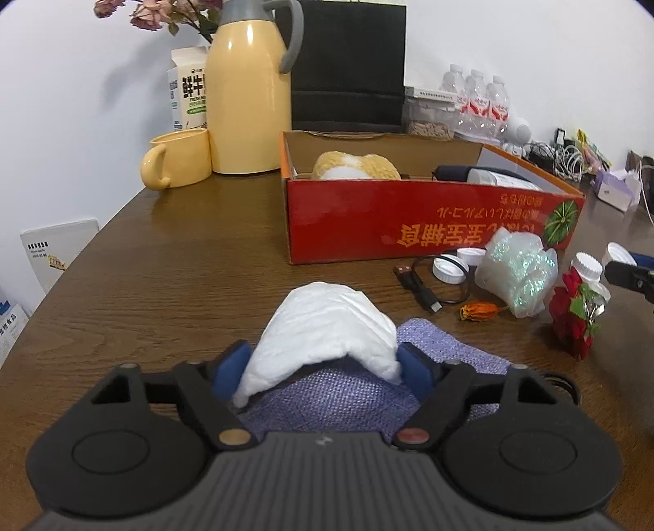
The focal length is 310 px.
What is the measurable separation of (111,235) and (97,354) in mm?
192

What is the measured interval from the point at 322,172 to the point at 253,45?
247mm

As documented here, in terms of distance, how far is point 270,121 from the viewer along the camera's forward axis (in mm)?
412

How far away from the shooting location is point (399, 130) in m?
0.556

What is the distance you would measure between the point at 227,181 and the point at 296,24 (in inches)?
10.08

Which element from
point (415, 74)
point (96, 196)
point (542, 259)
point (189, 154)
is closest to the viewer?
point (542, 259)

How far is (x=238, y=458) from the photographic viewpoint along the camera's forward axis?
0.051 meters

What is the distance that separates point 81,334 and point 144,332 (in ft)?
0.193

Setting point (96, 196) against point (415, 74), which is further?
point (96, 196)

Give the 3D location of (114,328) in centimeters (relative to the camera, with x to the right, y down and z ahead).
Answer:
(-15.2, 4.0, 18.0)

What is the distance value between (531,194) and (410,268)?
142mm

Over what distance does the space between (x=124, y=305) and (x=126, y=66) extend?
0.681 m

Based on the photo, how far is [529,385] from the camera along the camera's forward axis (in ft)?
0.252

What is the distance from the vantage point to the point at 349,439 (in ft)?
0.194

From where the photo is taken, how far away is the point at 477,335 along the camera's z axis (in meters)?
0.182

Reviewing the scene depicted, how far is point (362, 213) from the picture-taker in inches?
8.67

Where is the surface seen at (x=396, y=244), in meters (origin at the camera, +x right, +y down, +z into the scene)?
(0.058, -0.023, 0.243)

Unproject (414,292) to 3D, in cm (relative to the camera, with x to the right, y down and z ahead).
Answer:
(6.6, 1.4, 21.8)

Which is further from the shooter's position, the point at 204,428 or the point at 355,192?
the point at 355,192

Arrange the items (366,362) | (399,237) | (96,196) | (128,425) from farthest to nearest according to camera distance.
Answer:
(96,196), (399,237), (366,362), (128,425)

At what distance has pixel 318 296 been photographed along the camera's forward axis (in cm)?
16.3

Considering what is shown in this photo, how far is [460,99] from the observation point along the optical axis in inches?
22.57

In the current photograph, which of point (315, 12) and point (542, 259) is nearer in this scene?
point (542, 259)
